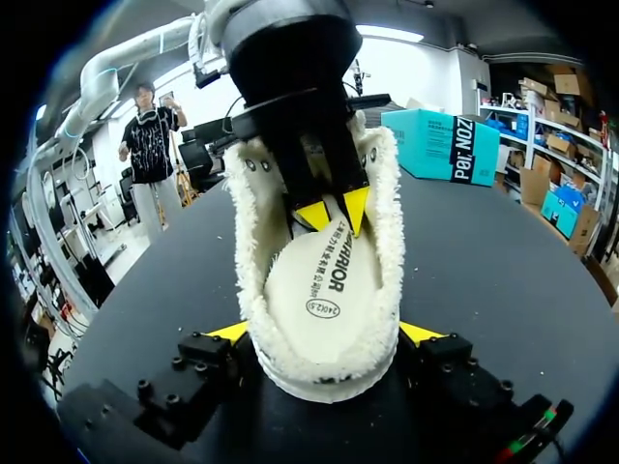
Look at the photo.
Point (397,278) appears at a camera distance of 7.7 cm.
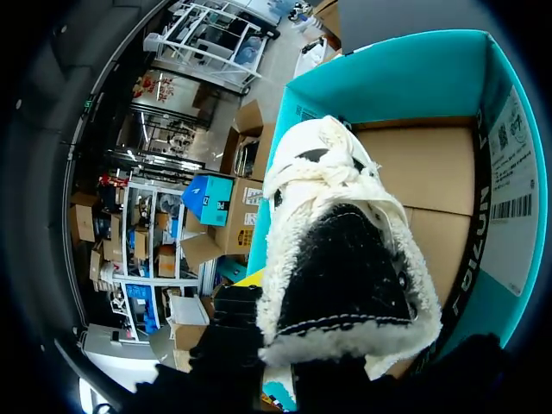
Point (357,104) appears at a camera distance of 17.9 cm.
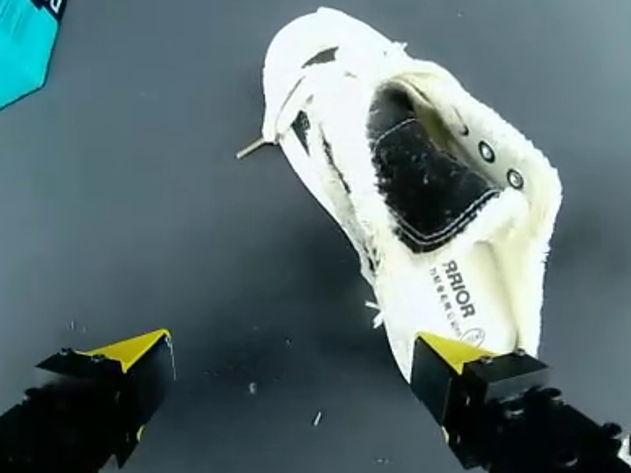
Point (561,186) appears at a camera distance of 21.2 cm.
